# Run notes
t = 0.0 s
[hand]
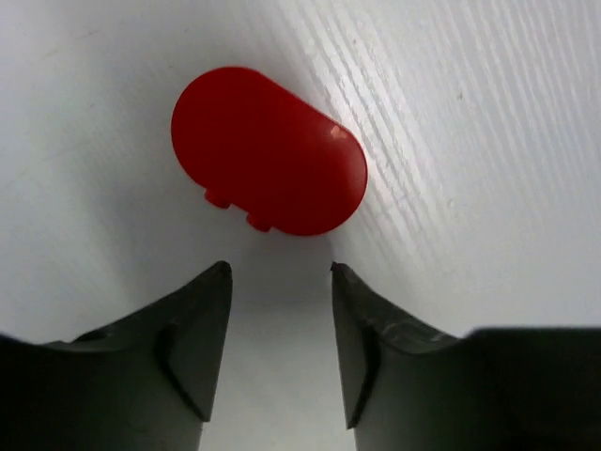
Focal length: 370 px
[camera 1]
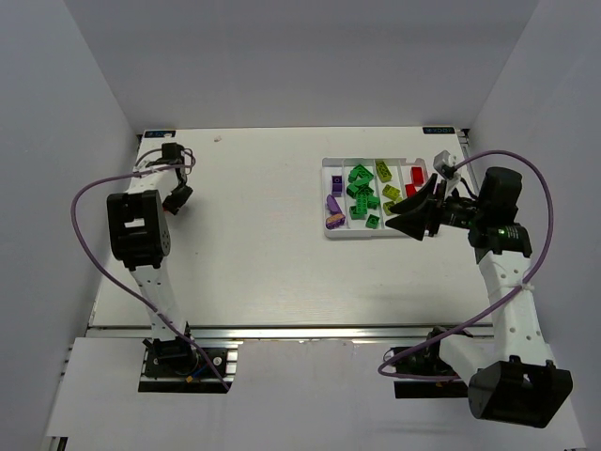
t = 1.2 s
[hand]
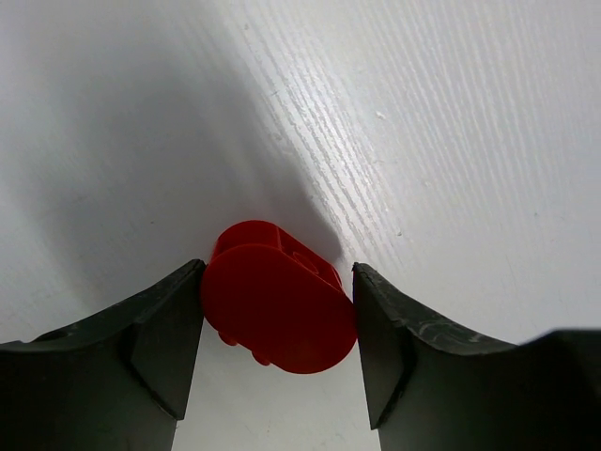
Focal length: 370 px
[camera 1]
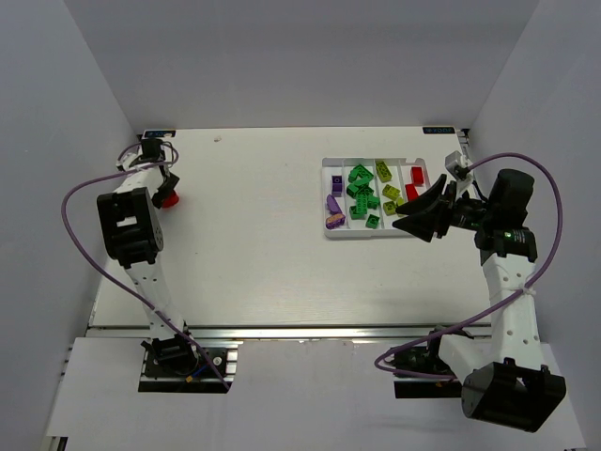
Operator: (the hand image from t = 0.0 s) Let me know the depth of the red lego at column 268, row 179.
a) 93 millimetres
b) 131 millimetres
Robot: b
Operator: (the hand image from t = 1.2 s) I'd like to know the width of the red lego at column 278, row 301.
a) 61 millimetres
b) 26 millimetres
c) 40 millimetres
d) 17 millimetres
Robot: a
